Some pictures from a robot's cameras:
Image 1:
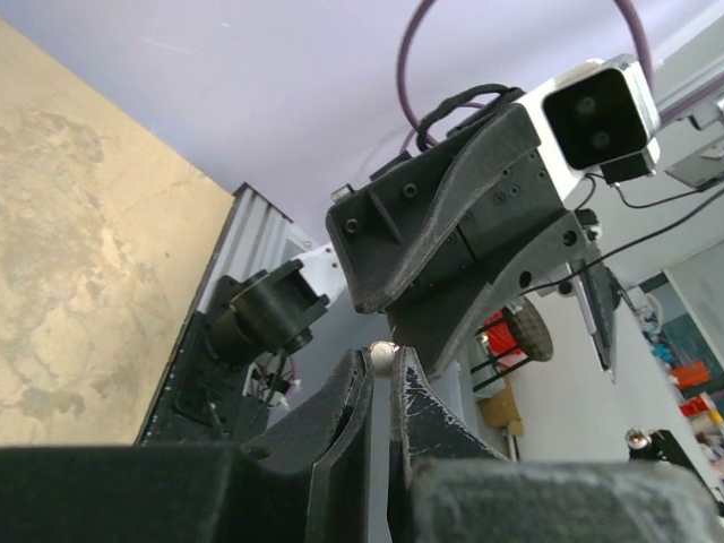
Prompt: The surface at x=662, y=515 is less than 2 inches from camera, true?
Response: Yes.

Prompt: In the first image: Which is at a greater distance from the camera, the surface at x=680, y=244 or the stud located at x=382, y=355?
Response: The surface at x=680, y=244 is further away.

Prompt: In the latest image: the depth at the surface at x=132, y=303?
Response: 21.0 inches or so.

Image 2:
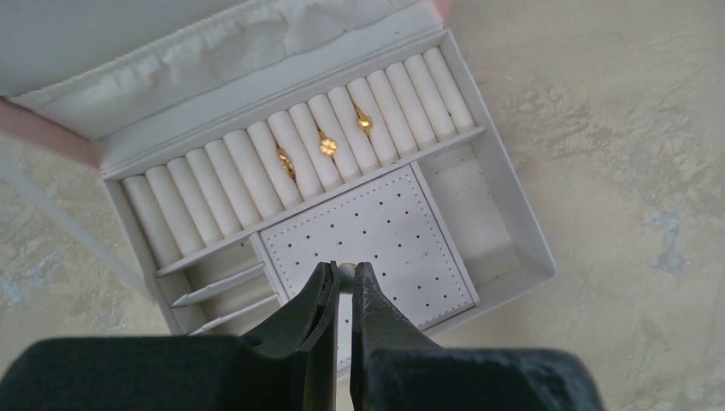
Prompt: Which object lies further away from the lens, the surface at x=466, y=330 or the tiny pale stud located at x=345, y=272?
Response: I think the surface at x=466, y=330.

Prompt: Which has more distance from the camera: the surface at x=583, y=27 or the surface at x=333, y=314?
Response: The more distant is the surface at x=583, y=27.

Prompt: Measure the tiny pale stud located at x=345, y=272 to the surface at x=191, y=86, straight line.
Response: My estimate is 5.8 inches.

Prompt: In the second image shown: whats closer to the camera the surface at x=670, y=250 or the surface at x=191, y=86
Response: The surface at x=191, y=86 is nearer.

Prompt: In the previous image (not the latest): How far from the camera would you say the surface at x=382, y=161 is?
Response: Estimated at 29.2 inches.

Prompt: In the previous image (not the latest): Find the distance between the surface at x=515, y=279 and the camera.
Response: Somewhere near 8.0 inches.

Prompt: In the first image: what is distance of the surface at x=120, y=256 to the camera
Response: It's 21.8 inches away.

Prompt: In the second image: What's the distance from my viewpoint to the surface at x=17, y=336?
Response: It's roughly 11.1 inches from the lens.

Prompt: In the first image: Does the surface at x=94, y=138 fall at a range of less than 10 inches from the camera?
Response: No.

